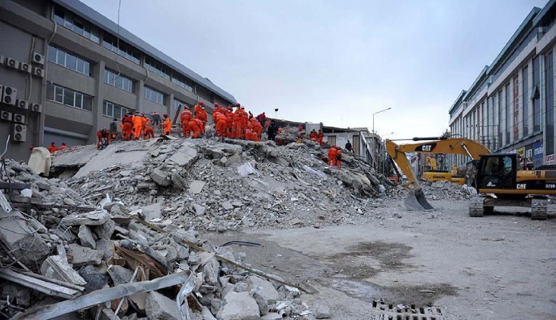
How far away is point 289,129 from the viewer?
102 feet

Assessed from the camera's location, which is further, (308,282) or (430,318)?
(308,282)

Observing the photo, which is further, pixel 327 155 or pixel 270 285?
pixel 327 155

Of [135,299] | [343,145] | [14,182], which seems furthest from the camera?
[343,145]

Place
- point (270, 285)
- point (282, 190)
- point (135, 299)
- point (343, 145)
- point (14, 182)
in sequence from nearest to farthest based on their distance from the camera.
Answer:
point (135, 299), point (14, 182), point (270, 285), point (282, 190), point (343, 145)

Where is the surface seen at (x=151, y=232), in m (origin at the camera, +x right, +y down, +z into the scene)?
(-1.88, 1.08, 5.34)

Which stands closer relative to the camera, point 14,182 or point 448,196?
point 14,182

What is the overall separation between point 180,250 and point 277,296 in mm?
1399

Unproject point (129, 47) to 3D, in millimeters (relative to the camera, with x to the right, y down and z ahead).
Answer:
(-12434, -9381, 30078)

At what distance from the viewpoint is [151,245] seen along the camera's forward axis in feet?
15.1

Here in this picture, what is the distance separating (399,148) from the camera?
1602 centimetres

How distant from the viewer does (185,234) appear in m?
5.80

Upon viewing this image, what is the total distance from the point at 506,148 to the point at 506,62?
9009mm

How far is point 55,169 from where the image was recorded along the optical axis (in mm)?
16453

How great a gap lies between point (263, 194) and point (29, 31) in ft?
62.9

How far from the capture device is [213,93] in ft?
145

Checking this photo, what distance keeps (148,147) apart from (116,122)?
8808mm

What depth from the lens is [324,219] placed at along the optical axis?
495 inches

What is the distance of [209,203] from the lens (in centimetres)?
1181

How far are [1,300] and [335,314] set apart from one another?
3.27m

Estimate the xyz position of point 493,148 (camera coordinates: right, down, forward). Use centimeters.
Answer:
(2184, -119, 3644)

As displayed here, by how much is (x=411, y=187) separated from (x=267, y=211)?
692 centimetres

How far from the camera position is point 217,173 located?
1347 cm
